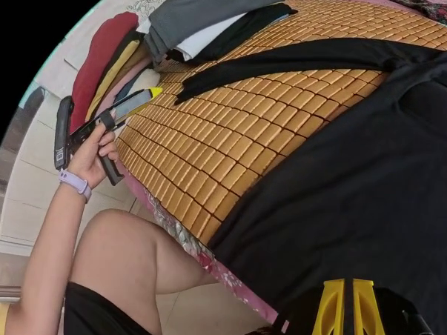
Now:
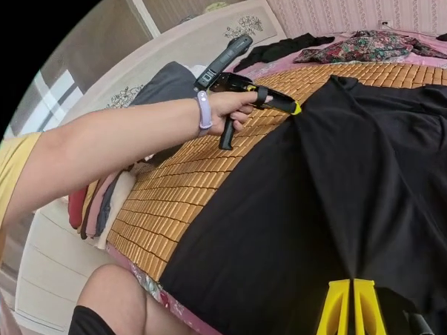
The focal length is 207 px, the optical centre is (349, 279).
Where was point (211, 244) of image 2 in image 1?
[298, 222]
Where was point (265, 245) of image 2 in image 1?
[377, 254]
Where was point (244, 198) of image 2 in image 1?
[349, 175]
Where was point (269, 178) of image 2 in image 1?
[383, 160]
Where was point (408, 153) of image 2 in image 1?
out of view
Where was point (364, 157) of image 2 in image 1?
out of view
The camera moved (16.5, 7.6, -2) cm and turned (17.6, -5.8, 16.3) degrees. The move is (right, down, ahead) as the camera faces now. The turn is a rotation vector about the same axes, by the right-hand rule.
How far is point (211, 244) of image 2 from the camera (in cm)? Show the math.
In image 1: (298, 222)
Lens distortion: too large to triangulate
Depth by eye ≈ 27.0 cm
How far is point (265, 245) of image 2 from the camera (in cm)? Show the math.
In image 1: (377, 254)
Lens distortion: small
Corrected for the turn = (377, 254) rotated by (-17.6, 5.8, -16.3) degrees = (400, 307)
Parallax in x = 400 − 265 = 135 px
Pixels from centre = 400 − 349 = 51 px
Depth = (focal length × move right − pixels from centre × move ahead) / parallax = (207 × 16.5 − 51 × (-2)) / 135 = (3415.5 − (-102)) / 135 = 3517.5 / 135 = 26.1 cm
